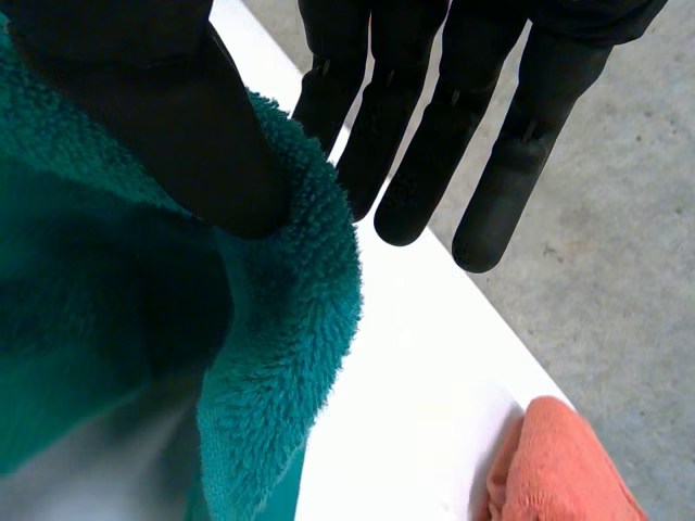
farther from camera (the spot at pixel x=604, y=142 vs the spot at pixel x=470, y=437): spot at pixel x=604, y=142
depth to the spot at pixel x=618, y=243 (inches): 21.1
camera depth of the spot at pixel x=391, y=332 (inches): 13.8
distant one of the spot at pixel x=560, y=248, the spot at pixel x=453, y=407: spot at pixel x=560, y=248
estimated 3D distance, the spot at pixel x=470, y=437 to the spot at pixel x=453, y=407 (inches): 1.0
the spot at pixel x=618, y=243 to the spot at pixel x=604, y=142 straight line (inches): 5.0
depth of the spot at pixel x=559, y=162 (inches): 21.0
